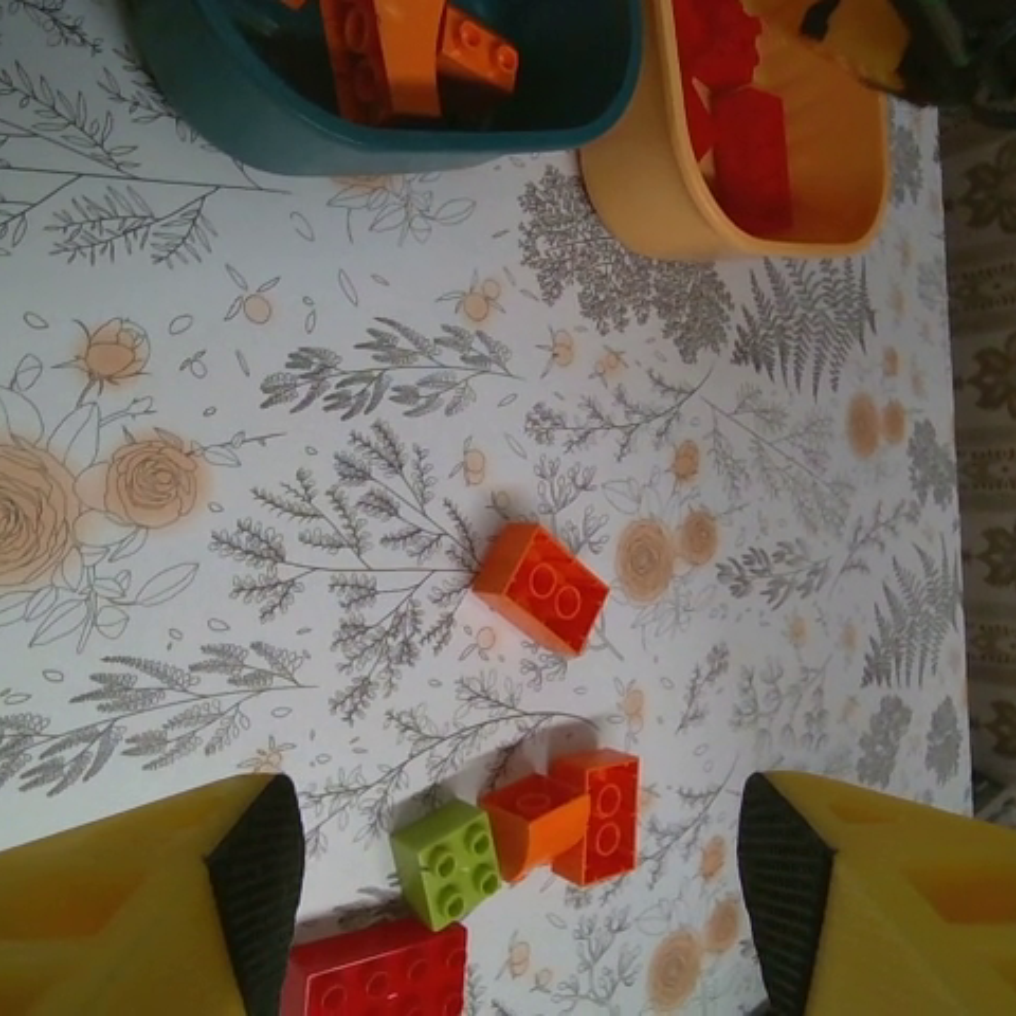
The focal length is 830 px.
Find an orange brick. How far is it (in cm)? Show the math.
Pixel: (540, 587)
Edge pixels: (487, 544), (594, 627)
Span in pixels = √((594 − 487)² + (627 − 544)²) = 135 px
Actual span ≈ 5.4 cm
Depth = focal length × actual span ÷ span in pixels = 830 × 5.4 ÷ 135 = 33.2 cm
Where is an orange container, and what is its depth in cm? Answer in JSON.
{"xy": [837, 191], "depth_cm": 40.2}
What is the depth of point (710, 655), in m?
0.415
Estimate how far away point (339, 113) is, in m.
0.279
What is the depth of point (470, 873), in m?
0.296
